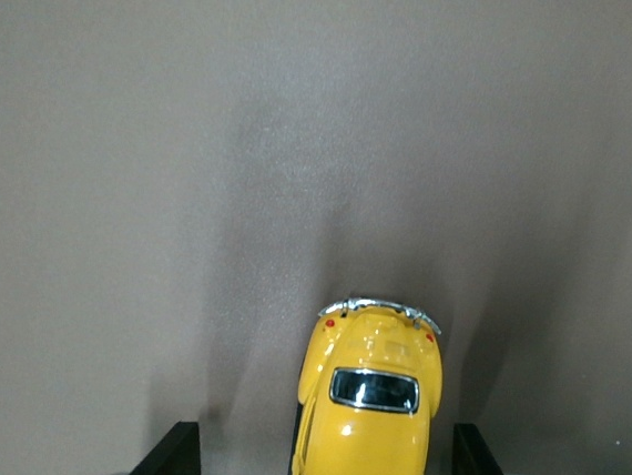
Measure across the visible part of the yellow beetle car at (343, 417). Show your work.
Physical size: about 4.0 cm
Edges: (298, 411), (428, 430)
Apparent size = sqrt((428 - 298)^2 + (430 - 411)^2) = 131 px
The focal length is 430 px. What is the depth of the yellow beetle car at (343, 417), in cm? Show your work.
Distance from the camera = focal length * physical size / apparent size = 430 * 4.0 / 131 = 13.1 cm
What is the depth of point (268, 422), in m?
0.15
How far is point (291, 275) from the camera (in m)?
0.15
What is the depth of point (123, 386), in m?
0.15
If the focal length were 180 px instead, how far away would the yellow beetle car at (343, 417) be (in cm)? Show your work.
Distance from the camera = focal length * physical size / apparent size = 180 * 4.0 / 131 = 5.5 cm
